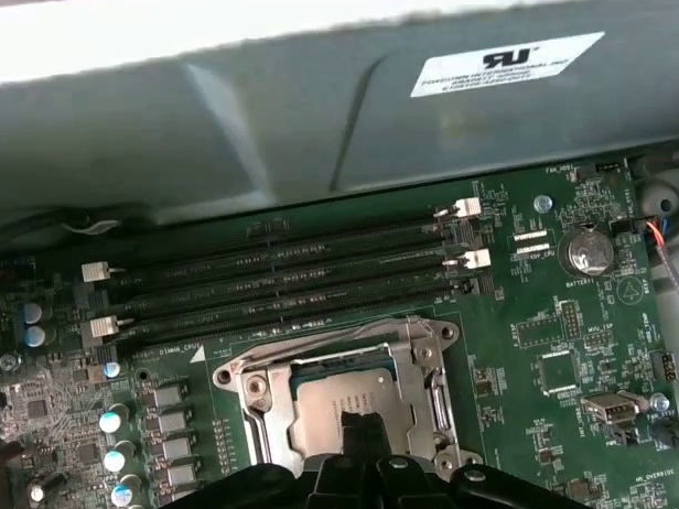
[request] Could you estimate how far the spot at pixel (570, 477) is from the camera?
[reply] 18.6 centimetres
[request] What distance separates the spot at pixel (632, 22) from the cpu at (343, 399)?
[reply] 14.6 centimetres
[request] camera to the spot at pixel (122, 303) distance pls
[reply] 16.7 centimetres
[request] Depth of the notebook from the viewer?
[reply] There isn't a notebook in this view.
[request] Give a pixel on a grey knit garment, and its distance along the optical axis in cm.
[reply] I don't see a grey knit garment.
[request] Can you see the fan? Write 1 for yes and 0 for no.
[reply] 0
